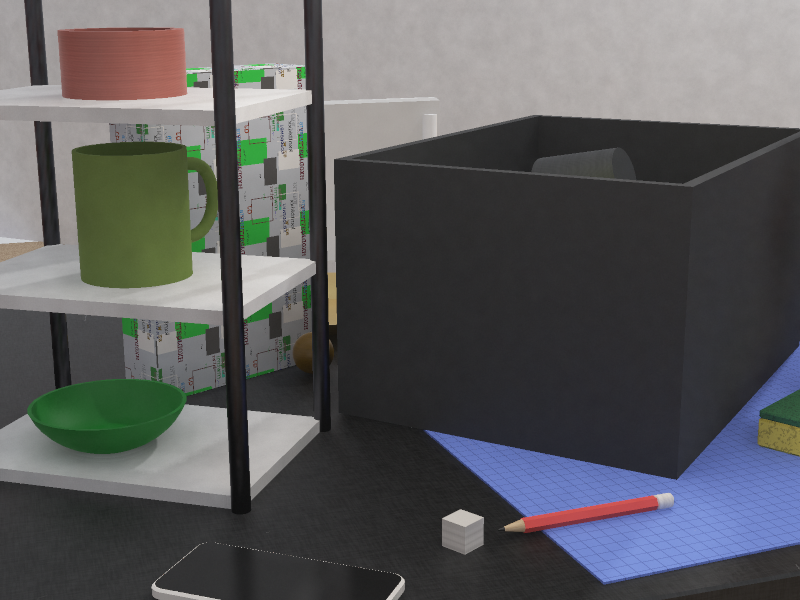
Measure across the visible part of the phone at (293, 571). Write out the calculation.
Real size ≈ 12.9 cm
Edge pixels: (168, 571), (376, 571)
Size in the image = 376 − 168 = 208 px
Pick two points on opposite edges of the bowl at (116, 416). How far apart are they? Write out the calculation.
Real size ≈ 11.6 cm
Edge pixels: (29, 416), (177, 416)
Size in the image = 177 − 29 = 148 px
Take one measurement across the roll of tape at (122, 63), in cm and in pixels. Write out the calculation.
Real size ≈ 8.9 cm
Edge pixels: (60, 65), (185, 62)
Size in the image = √((185 − 60)² + (65 − 62)²) = 125 px
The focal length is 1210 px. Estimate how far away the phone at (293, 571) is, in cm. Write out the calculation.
Distance from the camera = focal length × real size / size in the image = 1210 × 12.9 / 208 = 75.0 cm
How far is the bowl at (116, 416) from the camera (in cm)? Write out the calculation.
Distance from the camera = focal length × real size / size in the image = 1210 × 11.6 / 148 = 94.8 cm
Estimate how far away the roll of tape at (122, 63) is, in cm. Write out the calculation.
Distance from the camera = focal length × real size / size in the image = 1210 × 8.9 / 125 = 86.2 cm
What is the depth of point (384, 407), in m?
1.022
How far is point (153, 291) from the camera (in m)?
0.878
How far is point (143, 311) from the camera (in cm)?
84.1
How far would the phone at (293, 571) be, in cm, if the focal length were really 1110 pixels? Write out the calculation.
Distance from the camera = focal length × real size / size in the image = 1110 × 12.9 / 208 = 68.8 cm
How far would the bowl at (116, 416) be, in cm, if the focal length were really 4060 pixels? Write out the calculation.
Distance from the camera = focal length × real size / size in the image = 4060 × 11.6 / 148 = 318.2 cm
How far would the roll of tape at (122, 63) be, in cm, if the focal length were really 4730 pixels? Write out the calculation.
Distance from the camera = focal length × real size / size in the image = 4730 × 8.9 / 125 = 336.8 cm
